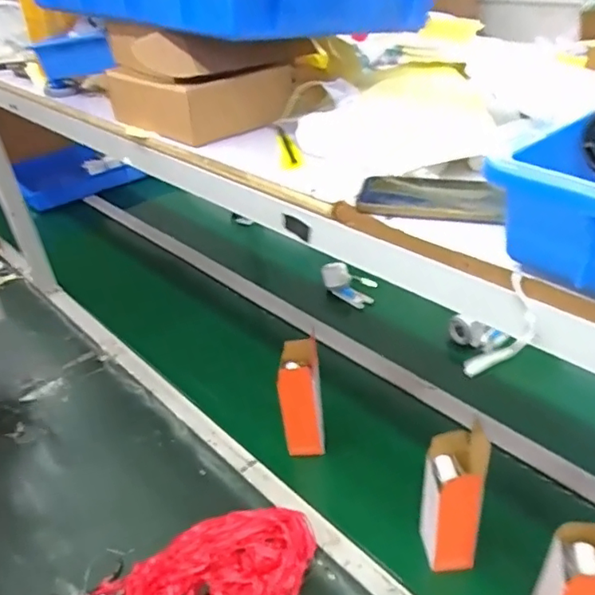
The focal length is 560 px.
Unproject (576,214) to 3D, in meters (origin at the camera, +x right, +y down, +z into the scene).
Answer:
(0.168, -0.050, 0.340)

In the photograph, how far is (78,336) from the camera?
135.4 cm

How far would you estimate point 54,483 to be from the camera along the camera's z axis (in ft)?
3.277

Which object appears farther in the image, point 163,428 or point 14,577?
point 163,428

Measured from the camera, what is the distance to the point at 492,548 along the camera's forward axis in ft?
2.957

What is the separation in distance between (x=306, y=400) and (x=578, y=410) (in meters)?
0.558

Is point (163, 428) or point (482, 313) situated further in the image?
point (163, 428)

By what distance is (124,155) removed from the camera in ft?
2.717

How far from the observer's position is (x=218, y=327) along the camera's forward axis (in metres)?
1.566

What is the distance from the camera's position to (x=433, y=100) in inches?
26.04

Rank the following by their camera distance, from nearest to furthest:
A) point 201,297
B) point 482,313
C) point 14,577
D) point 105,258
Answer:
point 482,313 → point 14,577 → point 201,297 → point 105,258

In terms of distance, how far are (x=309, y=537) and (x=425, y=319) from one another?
1.803 feet

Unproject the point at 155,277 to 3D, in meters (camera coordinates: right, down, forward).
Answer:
(-0.434, -0.062, 1.732)

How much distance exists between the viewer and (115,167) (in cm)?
202.1

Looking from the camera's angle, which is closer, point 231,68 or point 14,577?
point 231,68

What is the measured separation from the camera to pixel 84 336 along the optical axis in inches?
53.21

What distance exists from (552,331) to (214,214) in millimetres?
1776

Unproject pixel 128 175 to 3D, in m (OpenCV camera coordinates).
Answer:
(-0.608, -0.436, 2.025)

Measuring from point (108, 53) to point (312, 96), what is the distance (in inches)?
12.46

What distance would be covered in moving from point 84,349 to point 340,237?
948mm

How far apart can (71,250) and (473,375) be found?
1.306 meters

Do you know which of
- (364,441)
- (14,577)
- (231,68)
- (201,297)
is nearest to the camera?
(231,68)

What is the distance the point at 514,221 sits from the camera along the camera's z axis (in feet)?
1.274
